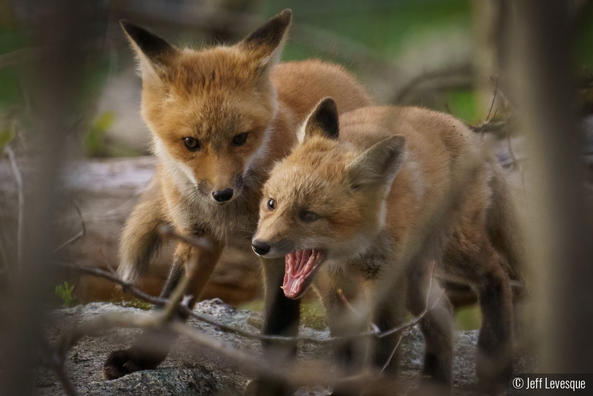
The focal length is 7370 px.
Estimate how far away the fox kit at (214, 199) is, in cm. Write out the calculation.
Edges: (129, 21), (129, 373)
Actual size ~ 27.3 cm
Apparent size = 373 - 21 = 352 px
Distance from the camera = focal length * actual size / apparent size = 7370 * 27.3 / 352 = 571.6 cm
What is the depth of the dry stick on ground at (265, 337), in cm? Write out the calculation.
Edges: (52, 263), (428, 309)
Actual size ~ 28.1 cm
Apparent size = sqrt((428 - 52)**2 + (309 - 263)**2) = 379 px
Distance from the camera = focal length * actual size / apparent size = 7370 * 28.1 / 379 = 546.4 cm
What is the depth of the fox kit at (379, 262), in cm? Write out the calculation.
Edges: (447, 114), (447, 390)
Actual size ~ 21.3 cm
Apparent size = 390 - 114 = 276 px
Distance from the camera = focal length * actual size / apparent size = 7370 * 21.3 / 276 = 568.8 cm
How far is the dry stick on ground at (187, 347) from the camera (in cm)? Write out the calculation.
Edges: (71, 350), (332, 356)
Actual size ~ 17.8 cm
Apparent size = sqrt((332 - 71)**2 + (356 - 350)**2) = 261 px
Distance from the camera = focal length * actual size / apparent size = 7370 * 17.8 / 261 = 502.6 cm
